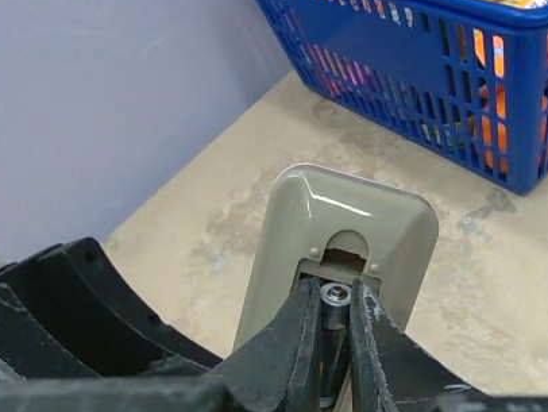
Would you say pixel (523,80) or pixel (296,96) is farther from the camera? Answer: That would be pixel (296,96).
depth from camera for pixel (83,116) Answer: It's roughly 609 mm from the lens.
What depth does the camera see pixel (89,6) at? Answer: Around 573 mm.
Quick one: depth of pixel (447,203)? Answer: It's roughly 483 mm from the lens.
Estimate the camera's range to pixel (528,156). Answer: Looks like 409 mm.
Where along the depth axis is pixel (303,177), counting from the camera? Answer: 149 mm.
